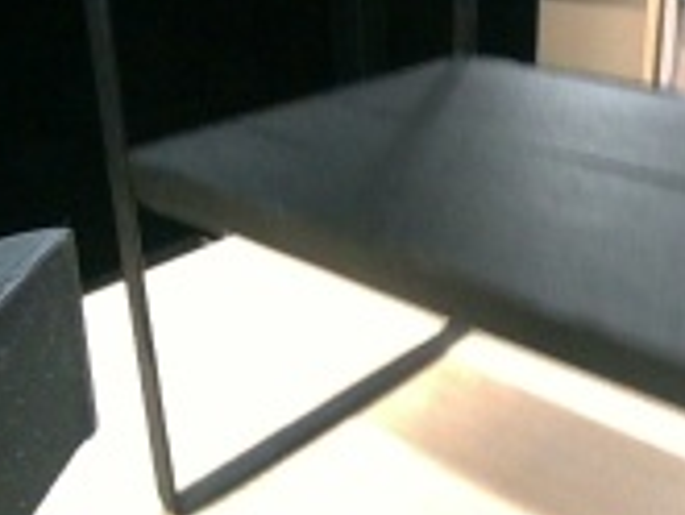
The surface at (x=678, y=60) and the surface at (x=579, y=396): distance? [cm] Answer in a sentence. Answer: Taking depth into account, the surface at (x=678, y=60) and the surface at (x=579, y=396) are 148.4 centimetres apart.
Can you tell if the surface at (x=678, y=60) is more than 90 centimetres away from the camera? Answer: Yes.
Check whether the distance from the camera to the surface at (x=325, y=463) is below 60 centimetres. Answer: Yes.
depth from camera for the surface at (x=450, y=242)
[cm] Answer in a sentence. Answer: Relative to the camera, the surface at (x=450, y=242) sits at a depth of 25.7 centimetres.
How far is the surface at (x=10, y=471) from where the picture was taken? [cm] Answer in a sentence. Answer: The camera is separated from the surface at (x=10, y=471) by 8.3 centimetres.
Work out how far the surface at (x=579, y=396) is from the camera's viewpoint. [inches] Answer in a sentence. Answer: Relative to the camera, the surface at (x=579, y=396) sits at a depth of 16.2 inches.
